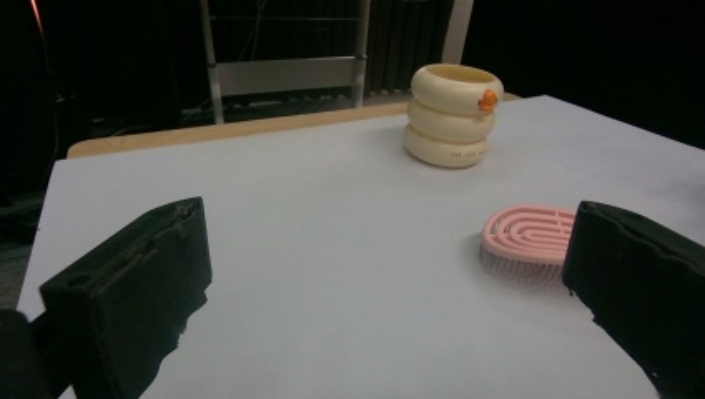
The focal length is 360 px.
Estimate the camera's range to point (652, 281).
Estimated at 69 millimetres.
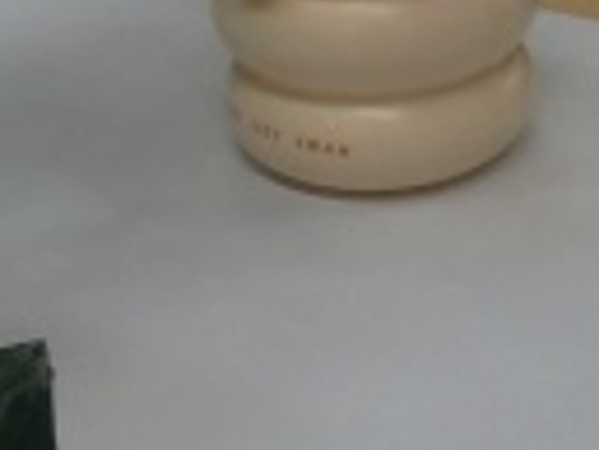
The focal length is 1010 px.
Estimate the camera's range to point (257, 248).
Estimated at 301 millimetres.
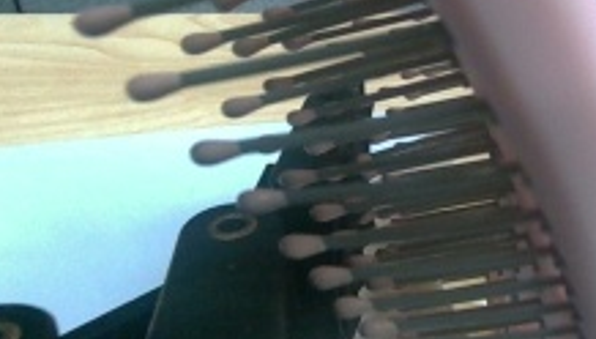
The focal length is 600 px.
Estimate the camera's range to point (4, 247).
Estimated at 212 millimetres.
